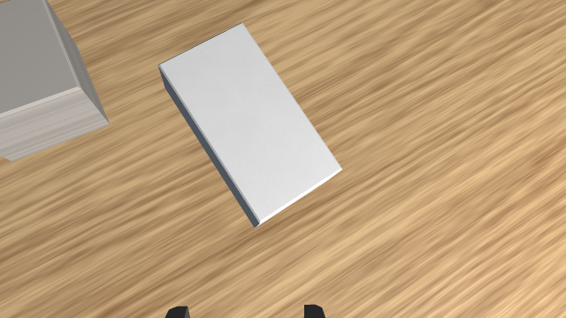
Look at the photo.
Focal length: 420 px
1. Give the 3D distance separating the cube at (x=42, y=82) and point (x=418, y=271). (in millimeters) Roughly is fine.
196
2. Please report the distance between the lens and point (x=496, y=46). (in millimeters) Roughly is fine.
260
3. Is the distance from the camera to the box at (x=248, y=123) greater than the distance to the cube at (x=42, y=82)?
yes
4. Tell me the distance from the viewpoint to point (x=472, y=150). (in millimeters) Roughly is fine.
240
